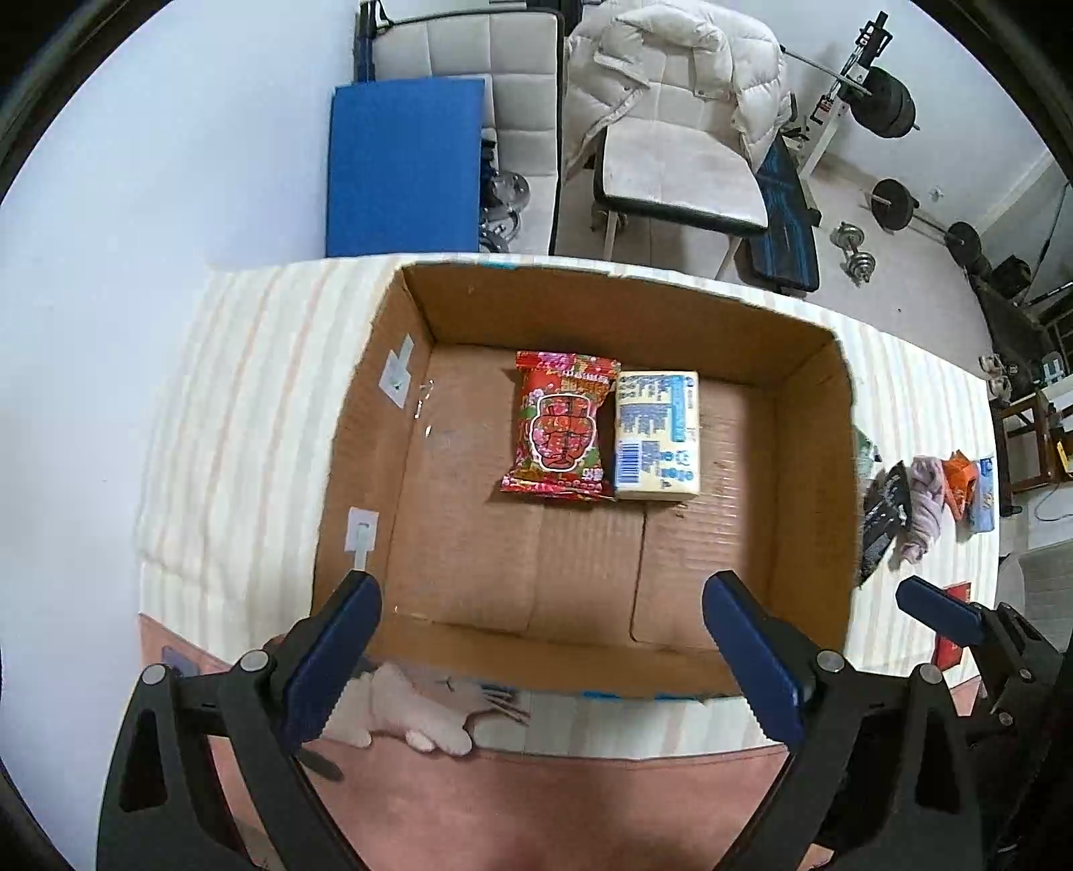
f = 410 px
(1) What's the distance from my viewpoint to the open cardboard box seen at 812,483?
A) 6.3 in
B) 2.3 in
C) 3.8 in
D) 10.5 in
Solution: D)
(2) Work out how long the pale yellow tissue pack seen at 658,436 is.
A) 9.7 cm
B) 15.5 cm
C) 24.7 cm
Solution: A)
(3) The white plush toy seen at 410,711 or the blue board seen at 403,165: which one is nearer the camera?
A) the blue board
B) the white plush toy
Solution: B)
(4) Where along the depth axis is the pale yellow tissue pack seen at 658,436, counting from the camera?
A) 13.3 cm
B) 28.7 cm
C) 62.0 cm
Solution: B)
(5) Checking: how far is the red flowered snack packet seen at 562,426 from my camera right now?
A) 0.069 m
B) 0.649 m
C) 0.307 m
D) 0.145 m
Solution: C)
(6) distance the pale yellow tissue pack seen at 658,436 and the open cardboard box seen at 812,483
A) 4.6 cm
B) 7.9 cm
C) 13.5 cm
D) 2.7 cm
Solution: C)
